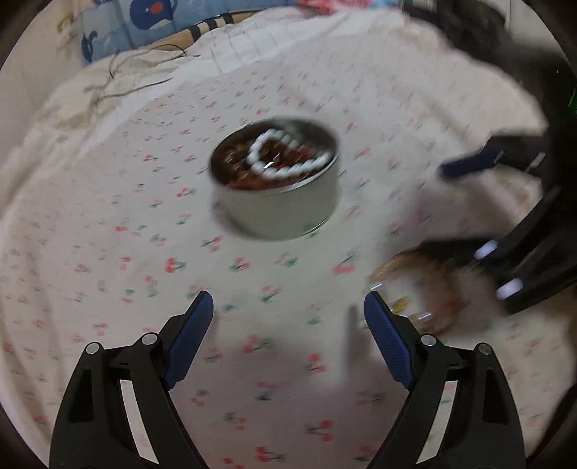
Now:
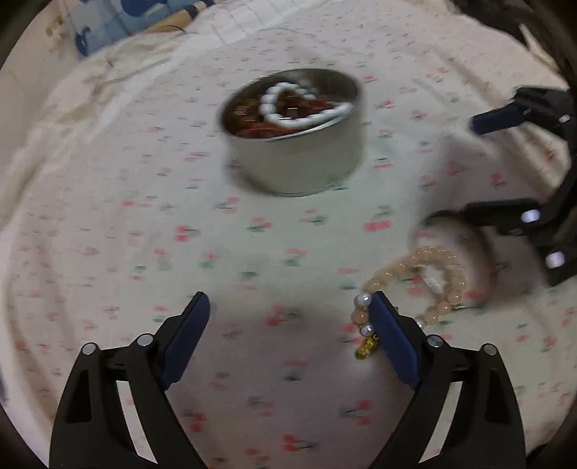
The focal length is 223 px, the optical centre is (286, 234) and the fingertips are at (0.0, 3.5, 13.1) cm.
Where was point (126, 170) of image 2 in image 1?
[120, 195]
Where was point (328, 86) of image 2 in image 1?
[311, 134]
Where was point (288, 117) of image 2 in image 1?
[271, 164]
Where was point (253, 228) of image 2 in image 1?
[234, 267]
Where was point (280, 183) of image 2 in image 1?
[260, 228]
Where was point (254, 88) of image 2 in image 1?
[243, 133]
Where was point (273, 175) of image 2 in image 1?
[254, 221]
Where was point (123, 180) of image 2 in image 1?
[117, 205]
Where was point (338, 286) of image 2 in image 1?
[308, 320]
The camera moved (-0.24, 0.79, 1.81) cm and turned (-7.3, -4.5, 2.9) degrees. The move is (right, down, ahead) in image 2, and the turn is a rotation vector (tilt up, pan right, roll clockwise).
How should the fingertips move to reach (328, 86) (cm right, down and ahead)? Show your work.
Same point in image 1: (311, 134)
Lens distortion: too large to triangulate
Depth by eye ≈ 14.1 cm
Right of the camera ≈ 3.2 cm
Down from the camera ≈ -11.4 cm
Offset = (right, down, depth) - fingertips = (3.2, -11.4, 14.1) - (0.0, 3.5, 13.1) = (3.2, -14.9, 1.0) cm
Between the fingers? no
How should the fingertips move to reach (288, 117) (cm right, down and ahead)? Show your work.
Same point in image 1: (271, 164)
Lens distortion: too large to triangulate
Depth by eye ≈ 14.3 cm
Right of the camera ≈ 0.1 cm
Down from the camera ≈ -8.4 cm
Offset = (right, down, depth) - fingertips = (0.1, -8.4, 14.3) - (0.0, 3.5, 13.1) = (0.1, -11.9, 1.2) cm
Between the fingers? no
